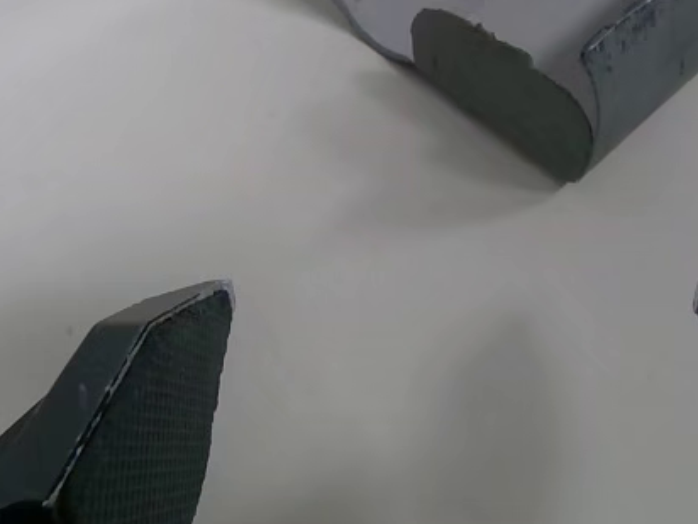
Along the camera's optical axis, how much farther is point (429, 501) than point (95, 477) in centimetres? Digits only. 6.1
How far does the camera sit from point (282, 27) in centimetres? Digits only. 19.7
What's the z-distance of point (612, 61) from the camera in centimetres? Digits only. 13.6
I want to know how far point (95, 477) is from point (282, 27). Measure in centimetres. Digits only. 16.0
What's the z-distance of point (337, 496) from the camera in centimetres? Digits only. 12.6
